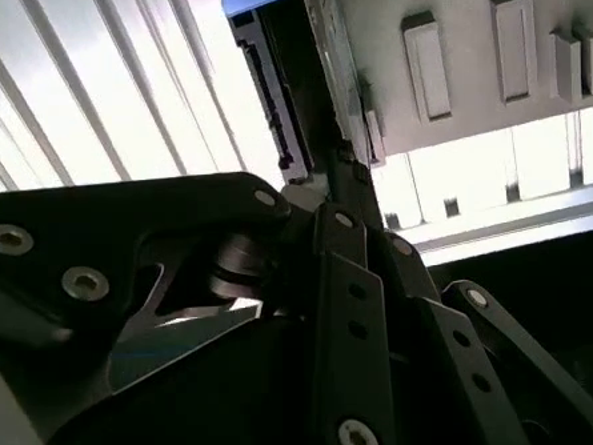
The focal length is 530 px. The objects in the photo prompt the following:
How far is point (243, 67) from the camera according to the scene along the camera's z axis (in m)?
0.304

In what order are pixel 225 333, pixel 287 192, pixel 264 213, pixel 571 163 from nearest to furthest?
pixel 225 333 → pixel 264 213 → pixel 287 192 → pixel 571 163

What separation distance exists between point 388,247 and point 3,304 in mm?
81

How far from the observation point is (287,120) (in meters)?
0.157

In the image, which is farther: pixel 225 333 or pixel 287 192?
pixel 287 192

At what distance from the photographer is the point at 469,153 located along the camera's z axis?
326mm

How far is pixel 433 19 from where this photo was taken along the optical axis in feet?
0.890

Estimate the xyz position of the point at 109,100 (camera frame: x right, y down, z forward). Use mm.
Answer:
(-113, -74, 319)

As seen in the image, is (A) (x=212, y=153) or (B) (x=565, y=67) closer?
(B) (x=565, y=67)

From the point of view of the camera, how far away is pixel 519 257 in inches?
50.58

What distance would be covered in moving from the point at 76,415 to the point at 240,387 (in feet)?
0.071

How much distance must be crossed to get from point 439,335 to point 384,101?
0.229 metres

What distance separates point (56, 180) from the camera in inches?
13.86

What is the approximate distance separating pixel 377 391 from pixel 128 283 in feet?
0.129

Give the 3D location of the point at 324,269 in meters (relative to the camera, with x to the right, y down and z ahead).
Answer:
(0.005, 0.008, 0.095)

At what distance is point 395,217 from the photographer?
0.356 m

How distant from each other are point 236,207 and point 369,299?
0.033 meters

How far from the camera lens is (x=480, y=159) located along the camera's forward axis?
32.7 centimetres

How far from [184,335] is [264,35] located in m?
0.086

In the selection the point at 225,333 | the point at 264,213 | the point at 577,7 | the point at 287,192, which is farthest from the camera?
the point at 577,7

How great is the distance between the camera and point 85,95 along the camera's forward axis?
0.318 meters

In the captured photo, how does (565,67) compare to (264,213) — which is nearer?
(264,213)

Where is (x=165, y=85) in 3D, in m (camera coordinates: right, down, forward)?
(-0.077, -0.081, 0.313)
